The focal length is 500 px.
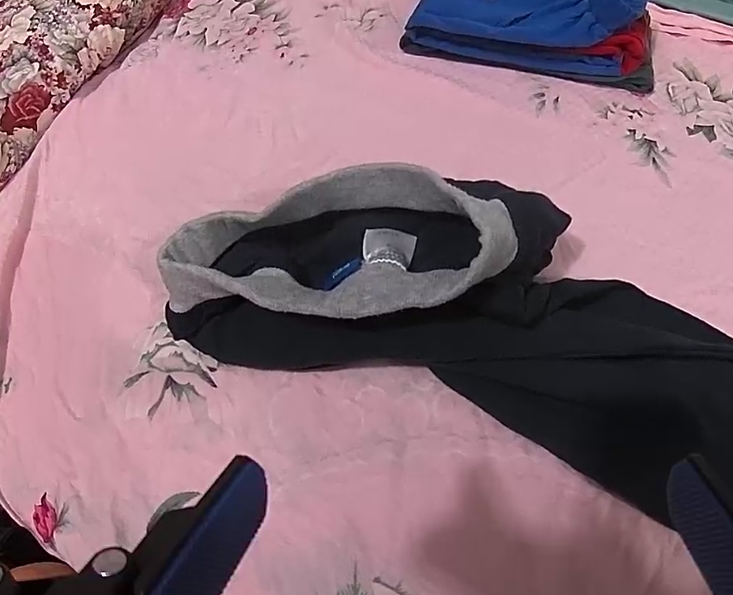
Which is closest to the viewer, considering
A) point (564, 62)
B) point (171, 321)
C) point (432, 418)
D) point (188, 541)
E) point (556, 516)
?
point (188, 541)

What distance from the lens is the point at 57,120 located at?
52.6 cm

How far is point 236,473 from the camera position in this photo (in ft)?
0.341

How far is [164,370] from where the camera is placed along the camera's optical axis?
31.2 cm

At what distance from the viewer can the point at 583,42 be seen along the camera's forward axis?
1.250 ft

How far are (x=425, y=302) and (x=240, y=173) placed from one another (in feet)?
0.813

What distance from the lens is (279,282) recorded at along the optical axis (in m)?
0.274

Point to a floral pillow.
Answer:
(4, 71)

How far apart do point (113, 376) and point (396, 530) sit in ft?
0.712

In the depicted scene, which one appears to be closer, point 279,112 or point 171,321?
point 171,321

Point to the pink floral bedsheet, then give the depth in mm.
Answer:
[385,128], 417 mm

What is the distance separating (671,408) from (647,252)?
13.2 centimetres

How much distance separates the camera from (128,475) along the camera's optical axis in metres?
0.269

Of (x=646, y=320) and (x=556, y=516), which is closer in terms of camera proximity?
(x=556, y=516)

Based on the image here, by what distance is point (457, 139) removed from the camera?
399mm

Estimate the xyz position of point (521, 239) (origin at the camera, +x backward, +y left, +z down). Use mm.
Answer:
(-254, -81, -32)

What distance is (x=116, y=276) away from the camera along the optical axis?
369 millimetres

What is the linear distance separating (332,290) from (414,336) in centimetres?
5.0

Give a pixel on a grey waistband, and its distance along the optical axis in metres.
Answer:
(336, 241), 0.293 metres

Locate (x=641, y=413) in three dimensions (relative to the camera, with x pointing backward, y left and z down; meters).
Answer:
(-0.234, -0.146, 0.063)
